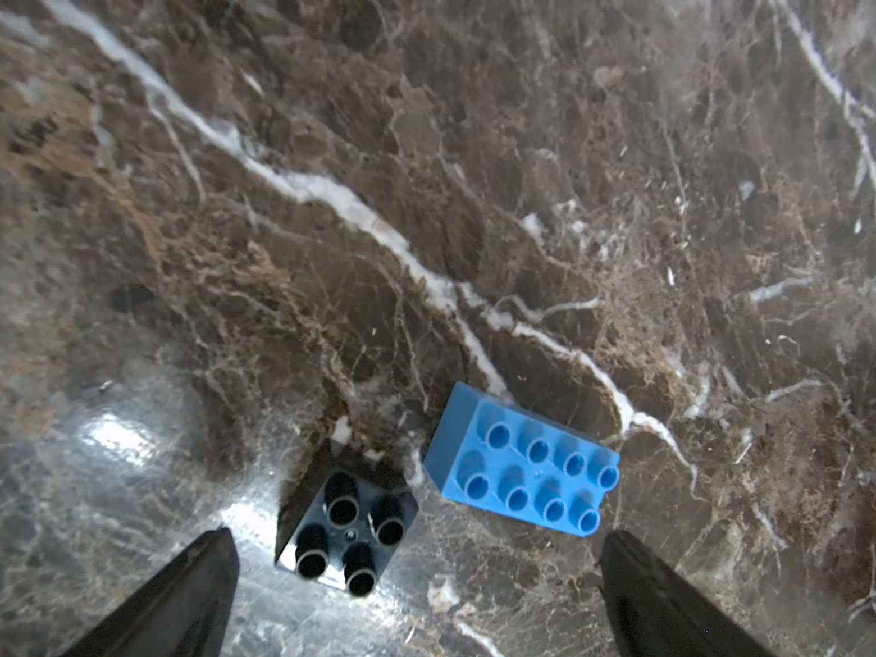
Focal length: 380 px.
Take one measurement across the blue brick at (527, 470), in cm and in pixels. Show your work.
True size ≈ 6.5 cm
Opposite edges: (435, 432), (601, 501)
Apparent size = sqrt((601 - 435)^2 + (501 - 432)^2) = 180 px
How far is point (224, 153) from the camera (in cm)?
10.2
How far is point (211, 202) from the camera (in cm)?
10.3
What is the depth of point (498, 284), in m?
0.133
